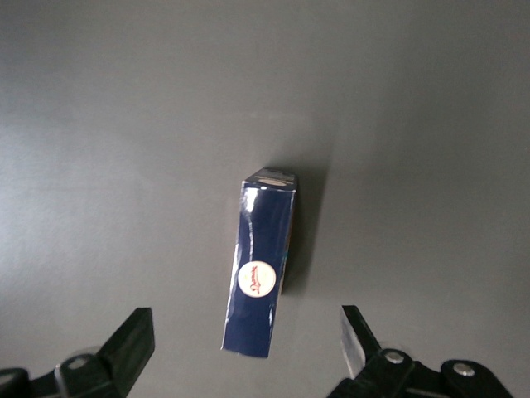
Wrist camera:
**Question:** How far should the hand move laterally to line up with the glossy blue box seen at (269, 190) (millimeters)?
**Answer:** Close to 14 millimetres to the right.

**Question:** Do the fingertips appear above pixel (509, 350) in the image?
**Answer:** Yes.

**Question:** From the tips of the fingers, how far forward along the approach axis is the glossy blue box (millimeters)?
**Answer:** Approx. 90 millimetres.

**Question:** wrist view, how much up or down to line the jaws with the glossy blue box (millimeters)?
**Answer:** 48 millimetres up in the wrist view.

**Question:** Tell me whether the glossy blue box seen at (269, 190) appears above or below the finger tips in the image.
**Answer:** The glossy blue box seen at (269, 190) appears above the finger tips in the image.

